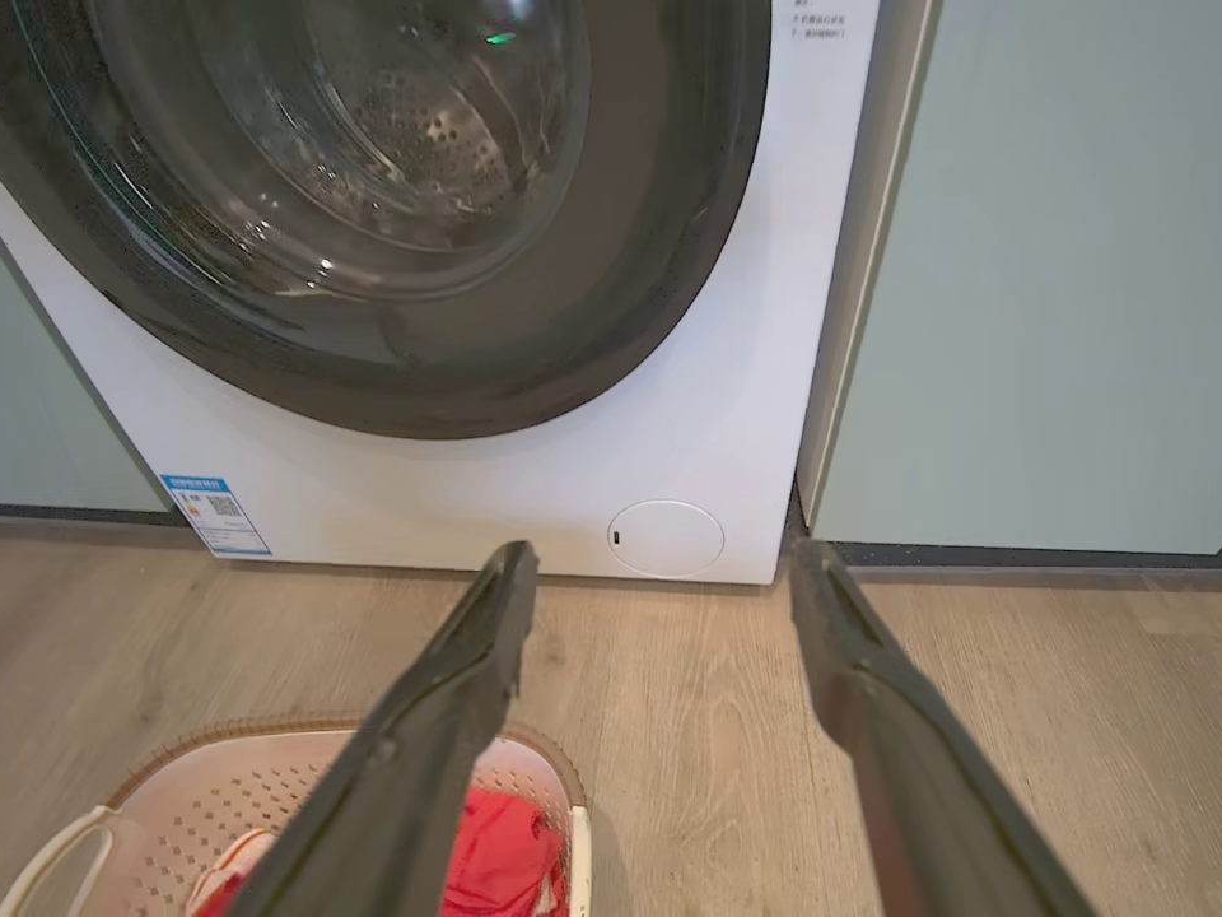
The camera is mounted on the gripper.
For my lab report, what is the width of the round cap?
A. 110 mm B. 164 mm
-> A
